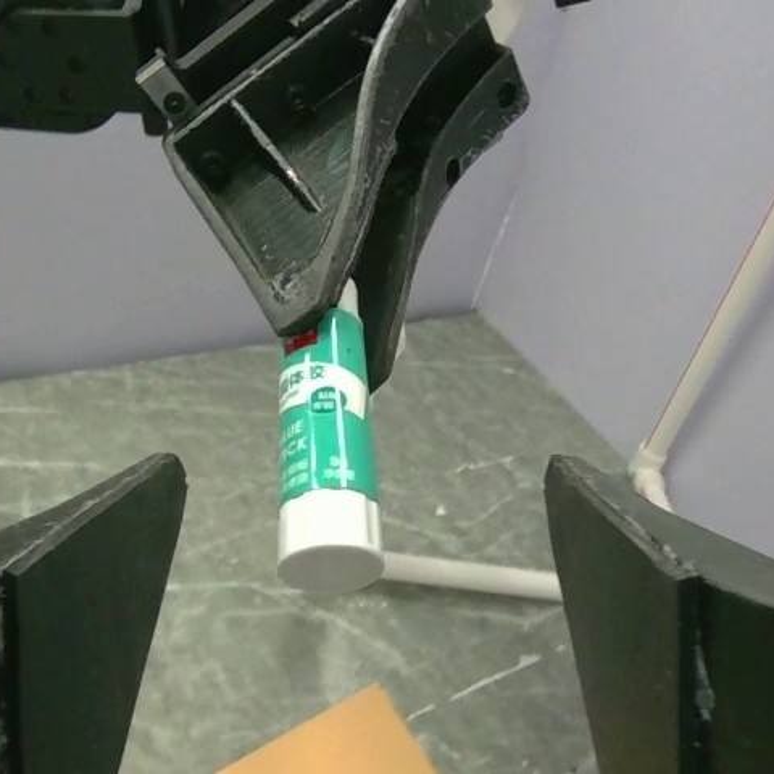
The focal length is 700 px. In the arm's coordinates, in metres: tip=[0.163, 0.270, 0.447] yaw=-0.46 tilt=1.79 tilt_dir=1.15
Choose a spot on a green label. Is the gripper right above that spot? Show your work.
Green label: pixel (326, 394)
Spot straight below the gripper: (366, 471)
Offset right in the picture ≈ -0.011 m
Offset up in the picture ≈ 0.004 m
Picture right, in the arm's axes = (cos(yaw), sin(yaw)) = (cos(-0.46), sin(-0.46)) = (0.896, -0.444)
Picture up, in the arm's axes = (-sin(yaw), cos(yaw)) = (0.444, 0.896)
Move = offset right · picture right + offset up · picture up = -0.011 · (0.896, -0.444) + 0.004 · (0.444, 0.896) = (-0.008, 0.008) m
Goal = tip + move = (0.163, 0.270) + (-0.008, 0.008) = (0.155, 0.278) m
Distance to move = √((-0.008)² + 0.008²) = 0.011 m
Lined up (within 0.02 m)? 0.011 < 0.02, so yes
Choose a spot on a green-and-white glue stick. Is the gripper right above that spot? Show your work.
Green-and-white glue stick: pixel (331, 560)
Spot straight below the gripper: (366, 471)
Offset right in the picture ≈ -0.006 m
Offset up in the picture ≈ -0.028 m
Picture right, in the arm's axes = (cos(yaw), sin(yaw)) = (cos(-0.46), sin(-0.46)) = (0.896, -0.444)
Picture up, in the arm's axes = (-sin(yaw), cos(yaw)) = (0.444, 0.896)
Move = offset right · picture right + offset up · picture up = -0.006 · (0.896, -0.444) + (-0.028) · (0.444, 0.896) = (-0.018, -0.022) m
Goal = tip + move = (0.163, 0.270) + (-0.018, -0.022) = (0.145, 0.248) m
Distance to move = √((-0.018)² + (-0.022)²) = 0.028 m
Lined up (within 0.02 m)? 0.028 ≥ 0.02, so no
